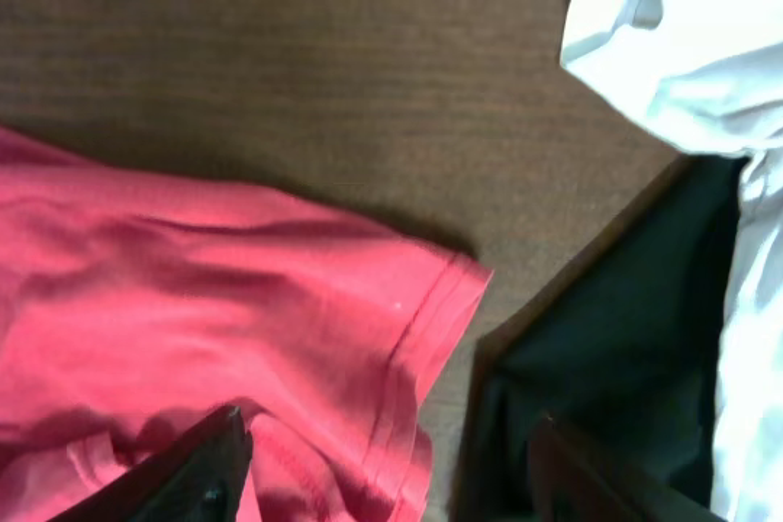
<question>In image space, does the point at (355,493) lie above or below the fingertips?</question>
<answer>Below</answer>
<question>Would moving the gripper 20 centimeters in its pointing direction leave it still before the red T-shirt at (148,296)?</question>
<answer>Nope</answer>
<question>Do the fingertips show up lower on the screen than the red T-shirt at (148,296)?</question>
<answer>Yep</answer>
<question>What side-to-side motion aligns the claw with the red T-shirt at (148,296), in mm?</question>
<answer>left by 87</answer>
